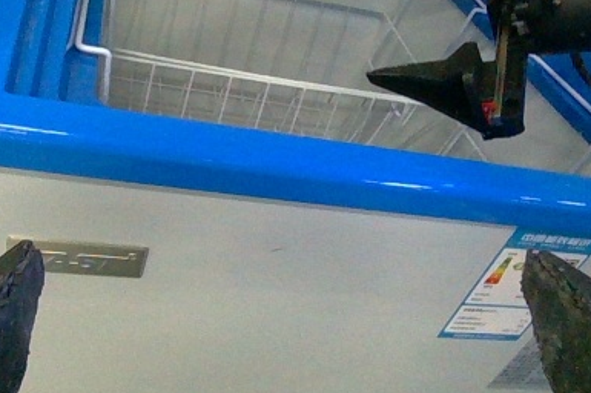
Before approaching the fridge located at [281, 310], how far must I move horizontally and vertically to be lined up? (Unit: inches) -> It needs 1.0 inches to the right and 7.9 inches down.
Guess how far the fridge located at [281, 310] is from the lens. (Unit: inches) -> Approximately 14.4 inches.
